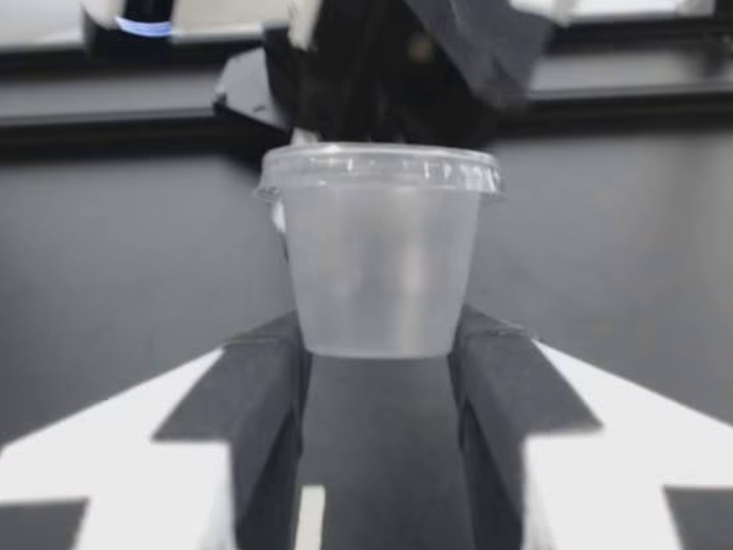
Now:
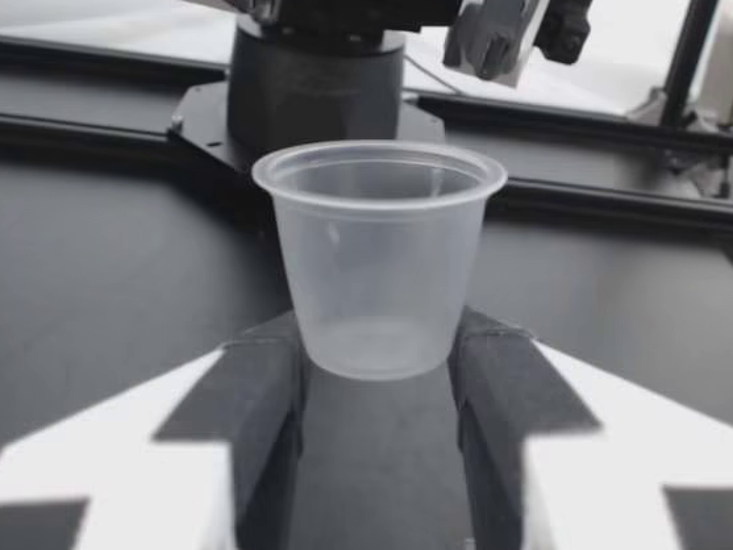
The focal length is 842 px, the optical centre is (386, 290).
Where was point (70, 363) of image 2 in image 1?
[151, 337]
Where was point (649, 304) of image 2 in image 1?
[724, 194]
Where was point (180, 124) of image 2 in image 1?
[224, 95]
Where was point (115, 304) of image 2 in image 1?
[186, 276]
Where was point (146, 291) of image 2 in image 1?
[214, 259]
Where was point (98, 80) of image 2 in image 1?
[141, 70]
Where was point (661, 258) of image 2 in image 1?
[731, 146]
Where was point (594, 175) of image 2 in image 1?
[650, 75]
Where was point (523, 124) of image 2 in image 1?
[569, 37]
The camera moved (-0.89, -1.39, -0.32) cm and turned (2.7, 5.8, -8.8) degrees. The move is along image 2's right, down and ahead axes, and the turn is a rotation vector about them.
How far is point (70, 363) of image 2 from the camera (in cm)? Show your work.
Match in image 1: (151, 337)
Lens distortion: small
Corrected for the turn = (151, 337) rotated by (-2.7, -5.8, 8.8) degrees = (48, 334)
Shift in y = 334 - 363 = -29 px
Pixels from centre = 334 - 290 = 44 px
Depth = (focal length * move down - pixels from centre * move ahead) / shift = (842 * (-1.39) - 44 * (-0.32)) / (-29) = (-1170.38 - (-14.08)) / (-29) = -1156.3 / (-29) = 39.9 cm
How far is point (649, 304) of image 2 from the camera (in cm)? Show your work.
Match in image 1: (724, 194)
Lens distortion: small
Corrected for the turn = (724, 194) rotated by (-2.7, -5.8, 8.8) degrees = (635, 281)
Shift in y = 281 - 304 = -23 px
Pixels from centre = 281 - 290 = -9 px
Depth = (focal length * move down - pixels from centre * move ahead) / shift = (842 * (-1.39) - (-9) * (-0.32)) / (-23) = (-1170.38 - 2.88) / (-23) = -1173.26 / (-23) = 51.0 cm
